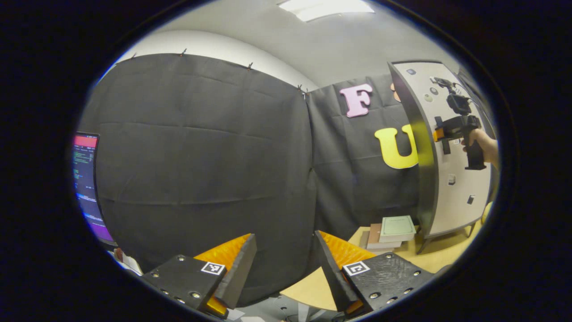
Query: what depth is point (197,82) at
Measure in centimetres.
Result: 58cm.
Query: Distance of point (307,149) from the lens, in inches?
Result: 46in.
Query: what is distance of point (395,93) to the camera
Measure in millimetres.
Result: 750mm.
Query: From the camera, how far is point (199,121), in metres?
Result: 0.58m.
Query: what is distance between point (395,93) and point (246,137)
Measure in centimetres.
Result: 120cm.
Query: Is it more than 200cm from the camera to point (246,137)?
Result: No.
